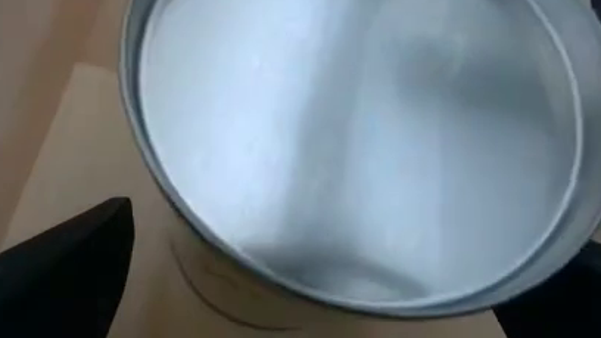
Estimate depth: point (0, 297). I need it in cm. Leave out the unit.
6.0
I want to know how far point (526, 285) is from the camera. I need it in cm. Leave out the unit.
7.3
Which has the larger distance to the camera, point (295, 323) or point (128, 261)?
point (295, 323)
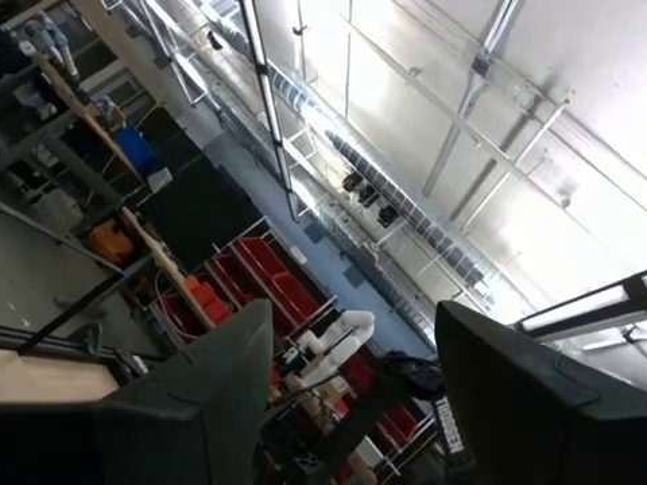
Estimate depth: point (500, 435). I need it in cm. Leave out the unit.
7.6
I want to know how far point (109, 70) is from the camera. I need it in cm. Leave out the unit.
401.0
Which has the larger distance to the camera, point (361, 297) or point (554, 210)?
point (361, 297)
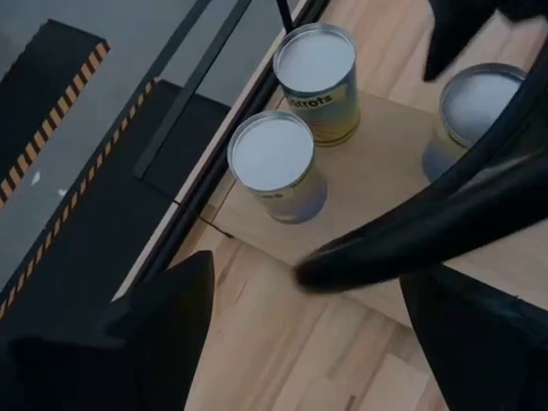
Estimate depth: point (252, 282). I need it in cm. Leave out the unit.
40.2
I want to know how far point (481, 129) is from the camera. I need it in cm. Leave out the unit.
25.2
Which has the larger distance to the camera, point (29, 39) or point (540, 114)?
point (29, 39)
